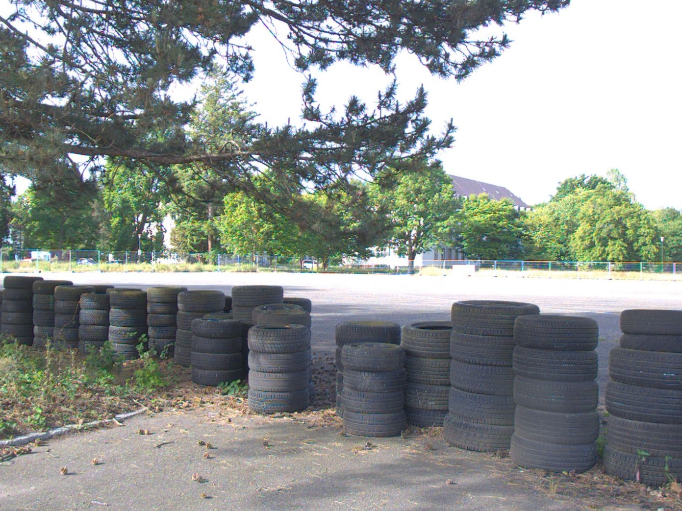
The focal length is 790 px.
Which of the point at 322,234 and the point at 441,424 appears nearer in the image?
the point at 441,424

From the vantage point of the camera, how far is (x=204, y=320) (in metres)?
10.2

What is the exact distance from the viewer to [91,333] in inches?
462

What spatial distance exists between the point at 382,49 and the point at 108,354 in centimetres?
490

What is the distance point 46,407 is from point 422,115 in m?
6.49

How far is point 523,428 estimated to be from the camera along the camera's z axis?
20.0ft

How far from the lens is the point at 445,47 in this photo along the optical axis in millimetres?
8908

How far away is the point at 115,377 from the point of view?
28.3 feet

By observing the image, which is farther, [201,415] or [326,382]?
[326,382]

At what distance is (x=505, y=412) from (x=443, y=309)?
671 inches

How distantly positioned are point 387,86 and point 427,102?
91cm

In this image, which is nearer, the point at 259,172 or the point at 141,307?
the point at 259,172

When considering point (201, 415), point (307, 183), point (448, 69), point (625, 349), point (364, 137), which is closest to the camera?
point (625, 349)

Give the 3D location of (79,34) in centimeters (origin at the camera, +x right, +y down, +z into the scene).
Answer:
(-150, -120, 448)

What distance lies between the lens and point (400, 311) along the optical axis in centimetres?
2268

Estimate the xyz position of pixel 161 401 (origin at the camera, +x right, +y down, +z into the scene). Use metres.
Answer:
(-1.91, 1.47, 8.37)

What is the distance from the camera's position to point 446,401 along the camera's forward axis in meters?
7.11

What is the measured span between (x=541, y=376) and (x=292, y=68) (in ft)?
19.1

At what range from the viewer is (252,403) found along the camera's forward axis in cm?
819

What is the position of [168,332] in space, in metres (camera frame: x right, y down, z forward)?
(-2.46, 1.05, 11.28)

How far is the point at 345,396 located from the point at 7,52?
4.22 meters

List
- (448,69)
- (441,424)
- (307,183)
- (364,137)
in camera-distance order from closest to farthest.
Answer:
(441,424), (448,69), (364,137), (307,183)

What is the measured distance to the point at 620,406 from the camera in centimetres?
582
